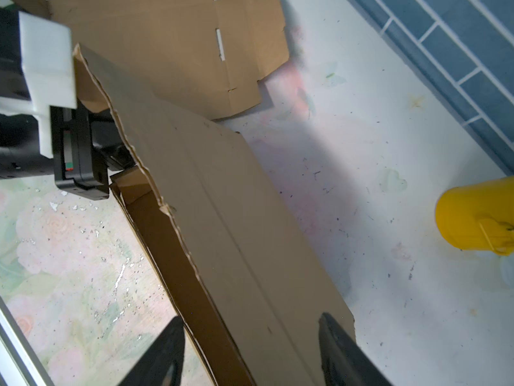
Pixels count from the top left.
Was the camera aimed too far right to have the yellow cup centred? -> No.
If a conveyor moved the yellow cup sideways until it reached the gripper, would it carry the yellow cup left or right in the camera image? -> Left.
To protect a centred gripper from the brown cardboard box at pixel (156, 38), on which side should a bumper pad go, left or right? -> Left.
